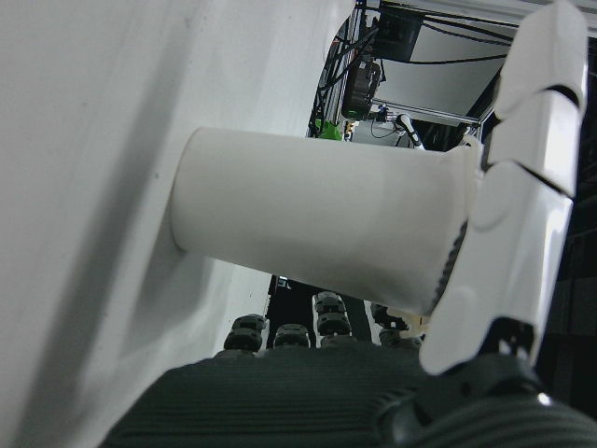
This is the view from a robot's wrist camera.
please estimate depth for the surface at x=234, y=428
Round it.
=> 8 cm.
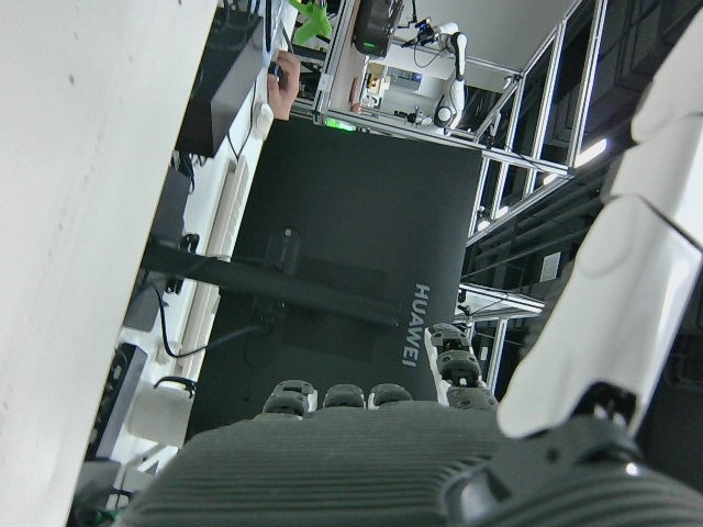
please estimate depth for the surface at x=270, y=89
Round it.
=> 115 cm.
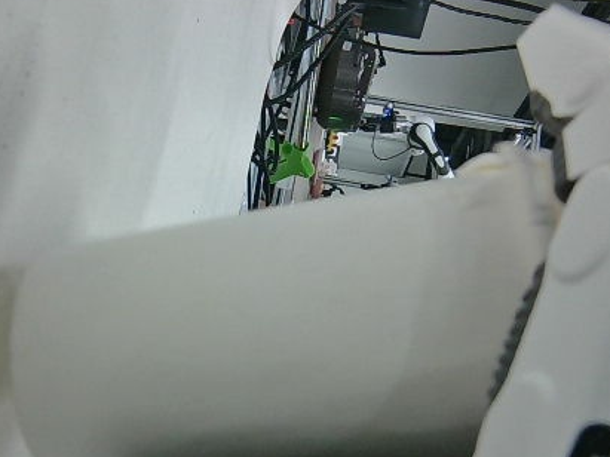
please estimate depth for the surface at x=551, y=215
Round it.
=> 11 cm.
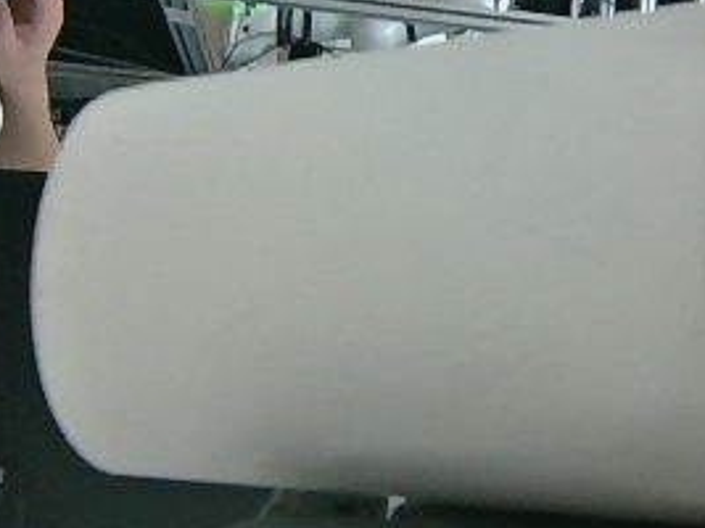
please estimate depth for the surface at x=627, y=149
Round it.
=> 11 cm.
